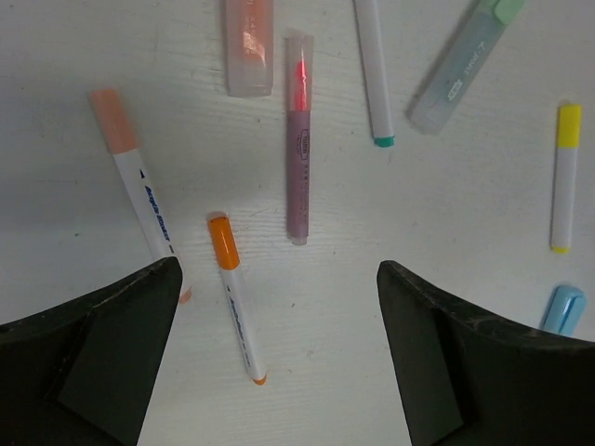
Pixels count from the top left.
The green highlighter at pixel x=460, y=65 from the orange highlighter at pixel x=249, y=46, distance?
Answer: Around 12.9 cm.
How much distance separates the camera from the purple highlighter at pixel x=298, y=149?
Answer: Around 21.1 cm.
Work out how far the orange highlighter at pixel x=249, y=46 is from the camera's viewpoint.
Answer: Around 18.3 cm.
how wide would u say the orange pen at pixel x=237, y=295 is
Answer: Around 1.4 cm.
Compute the depth of the orange pen at pixel x=237, y=295 in camera coordinates.
Answer: Around 22.8 cm.
